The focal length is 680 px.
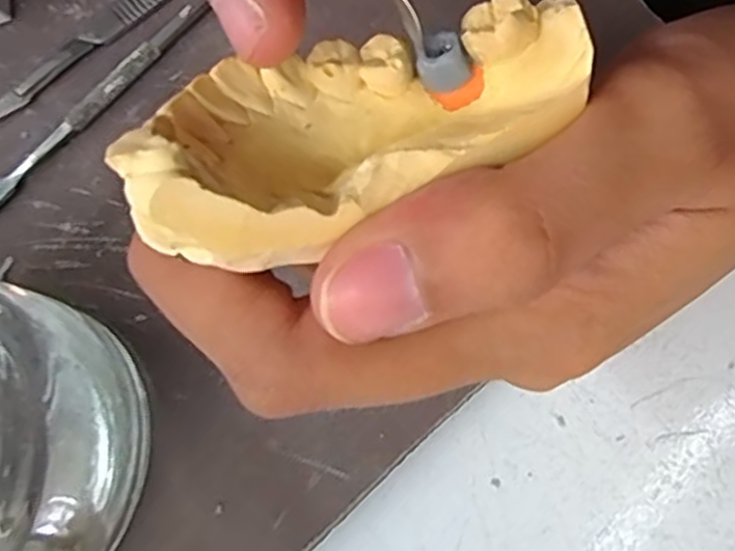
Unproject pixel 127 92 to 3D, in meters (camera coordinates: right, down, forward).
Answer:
(-0.065, -0.053, 0.200)

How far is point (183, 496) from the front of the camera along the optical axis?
172 mm

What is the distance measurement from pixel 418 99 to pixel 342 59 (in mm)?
12

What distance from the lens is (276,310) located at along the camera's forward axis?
95 mm

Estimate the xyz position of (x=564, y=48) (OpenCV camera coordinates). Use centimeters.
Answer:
(2.8, -3.3, 9.0)

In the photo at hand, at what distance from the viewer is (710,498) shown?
14.7 centimetres

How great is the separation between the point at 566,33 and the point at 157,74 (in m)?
0.142

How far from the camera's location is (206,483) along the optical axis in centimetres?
17.2

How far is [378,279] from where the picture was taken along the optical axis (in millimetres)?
89

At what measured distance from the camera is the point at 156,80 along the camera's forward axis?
0.655 ft

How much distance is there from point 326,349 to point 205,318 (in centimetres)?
1.6

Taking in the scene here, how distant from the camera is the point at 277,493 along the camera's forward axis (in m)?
0.166

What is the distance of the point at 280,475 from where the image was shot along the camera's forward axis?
0.548 ft

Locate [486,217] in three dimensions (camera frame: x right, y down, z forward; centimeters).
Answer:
(1.5, -0.8, 8.4)

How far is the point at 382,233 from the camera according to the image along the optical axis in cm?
8.9

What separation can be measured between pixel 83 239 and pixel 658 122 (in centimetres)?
15.5

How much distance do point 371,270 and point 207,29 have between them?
140 millimetres

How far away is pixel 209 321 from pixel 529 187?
4.5 cm
